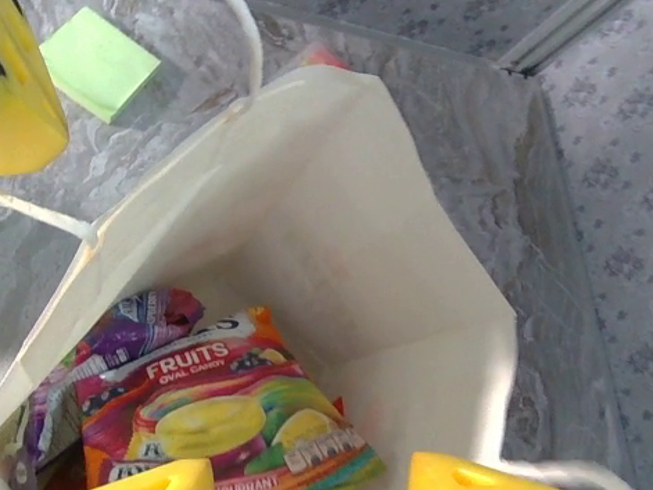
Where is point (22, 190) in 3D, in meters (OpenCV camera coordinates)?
(-0.229, -0.041, 0.401)

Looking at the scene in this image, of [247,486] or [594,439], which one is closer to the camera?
[247,486]

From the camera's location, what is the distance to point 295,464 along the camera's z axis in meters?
0.243

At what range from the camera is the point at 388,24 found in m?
0.703

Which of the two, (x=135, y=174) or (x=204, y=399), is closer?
(x=204, y=399)

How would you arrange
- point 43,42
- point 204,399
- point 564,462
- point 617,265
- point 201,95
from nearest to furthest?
point 204,399 → point 43,42 → point 201,95 → point 564,462 → point 617,265

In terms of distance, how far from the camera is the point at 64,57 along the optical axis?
0.440 m

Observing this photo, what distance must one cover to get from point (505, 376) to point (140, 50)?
0.412m

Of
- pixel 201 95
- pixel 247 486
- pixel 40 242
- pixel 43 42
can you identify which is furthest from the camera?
pixel 201 95

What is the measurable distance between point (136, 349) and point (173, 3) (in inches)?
14.56

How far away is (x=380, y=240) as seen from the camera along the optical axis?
269 mm

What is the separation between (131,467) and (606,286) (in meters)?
0.608

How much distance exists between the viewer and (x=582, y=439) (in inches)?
22.64

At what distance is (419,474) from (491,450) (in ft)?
0.442

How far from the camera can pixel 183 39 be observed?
1.678 feet

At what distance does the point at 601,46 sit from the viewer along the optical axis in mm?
700

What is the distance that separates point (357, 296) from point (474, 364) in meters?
0.093

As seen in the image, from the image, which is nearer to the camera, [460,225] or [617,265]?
[460,225]

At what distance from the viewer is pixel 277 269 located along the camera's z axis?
37.1cm

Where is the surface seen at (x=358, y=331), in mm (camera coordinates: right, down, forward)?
(19, 53, 331)

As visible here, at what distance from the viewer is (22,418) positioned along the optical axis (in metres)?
0.243

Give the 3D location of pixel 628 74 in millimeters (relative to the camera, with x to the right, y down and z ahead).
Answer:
(358, -202, 664)

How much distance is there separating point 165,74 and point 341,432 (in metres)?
0.370
